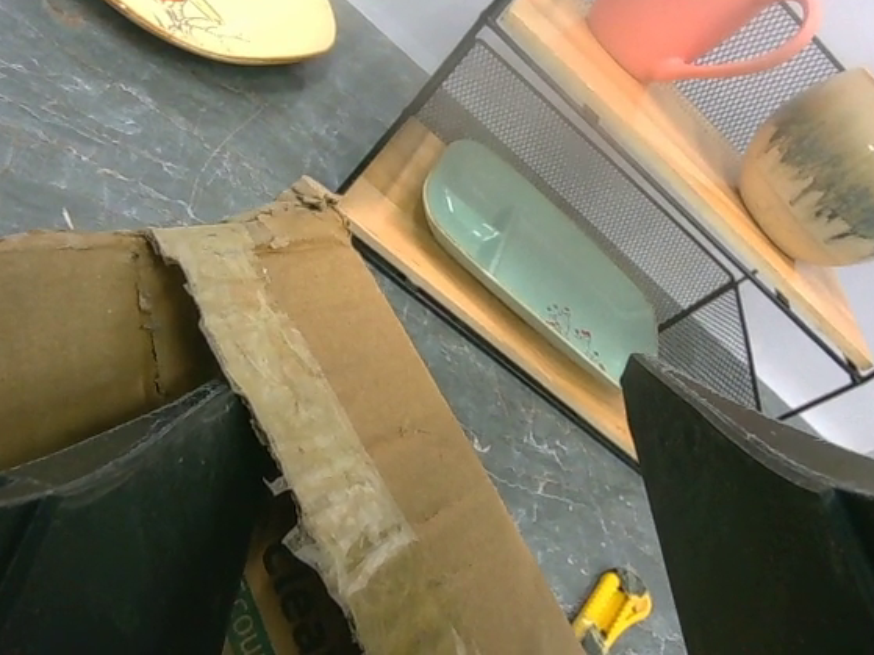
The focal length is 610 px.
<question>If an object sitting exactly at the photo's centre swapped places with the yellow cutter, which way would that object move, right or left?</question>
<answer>right</answer>
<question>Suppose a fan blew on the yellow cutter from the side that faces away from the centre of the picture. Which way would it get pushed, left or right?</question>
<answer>left</answer>
